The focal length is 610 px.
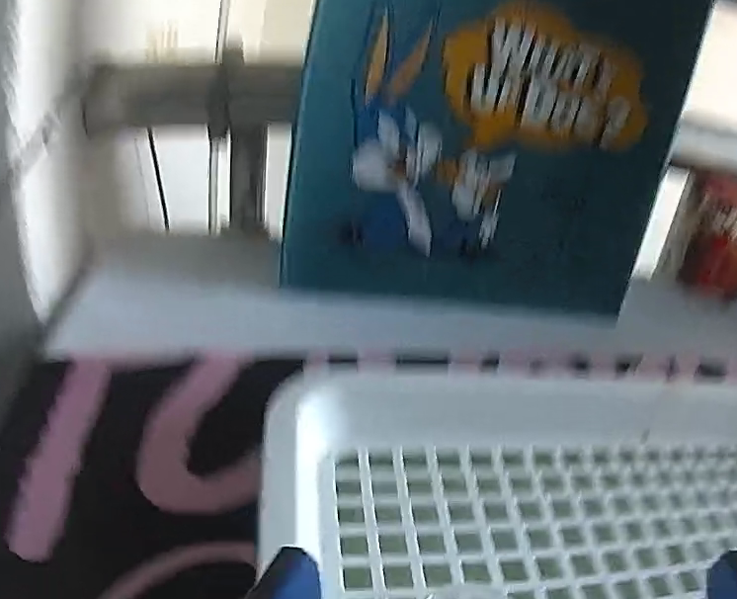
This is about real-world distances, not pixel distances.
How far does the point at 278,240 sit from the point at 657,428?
31.2 centimetres

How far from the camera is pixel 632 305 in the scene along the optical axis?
453 millimetres

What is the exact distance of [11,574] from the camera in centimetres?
20.3

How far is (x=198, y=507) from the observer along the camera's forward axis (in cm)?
24.7

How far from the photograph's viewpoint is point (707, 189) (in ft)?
1.571

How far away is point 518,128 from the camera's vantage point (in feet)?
1.263

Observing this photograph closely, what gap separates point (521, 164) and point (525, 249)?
0.201 ft

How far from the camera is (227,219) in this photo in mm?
491

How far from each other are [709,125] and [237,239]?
42.8cm

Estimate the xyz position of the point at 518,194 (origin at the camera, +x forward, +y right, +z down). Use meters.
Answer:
(0.403, 0.099, -0.073)

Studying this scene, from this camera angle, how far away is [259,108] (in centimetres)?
43.2

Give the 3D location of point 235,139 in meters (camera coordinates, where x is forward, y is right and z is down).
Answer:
(0.453, -0.106, -0.124)

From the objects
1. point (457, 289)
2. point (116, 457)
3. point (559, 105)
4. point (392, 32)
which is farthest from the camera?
point (457, 289)

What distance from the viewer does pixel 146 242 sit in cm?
46.6

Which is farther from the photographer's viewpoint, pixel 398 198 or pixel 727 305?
pixel 727 305

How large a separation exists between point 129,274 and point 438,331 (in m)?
0.226

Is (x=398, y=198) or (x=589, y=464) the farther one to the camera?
(x=398, y=198)

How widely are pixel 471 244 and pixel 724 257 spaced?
23.9cm

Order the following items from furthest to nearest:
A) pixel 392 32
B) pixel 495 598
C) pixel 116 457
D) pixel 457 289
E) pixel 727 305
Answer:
pixel 727 305 → pixel 457 289 → pixel 392 32 → pixel 116 457 → pixel 495 598

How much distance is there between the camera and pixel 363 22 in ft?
1.118

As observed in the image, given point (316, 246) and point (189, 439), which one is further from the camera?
point (316, 246)

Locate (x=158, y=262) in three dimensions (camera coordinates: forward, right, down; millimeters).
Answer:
(438, -158, -31)

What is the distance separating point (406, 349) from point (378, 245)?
3.15 inches
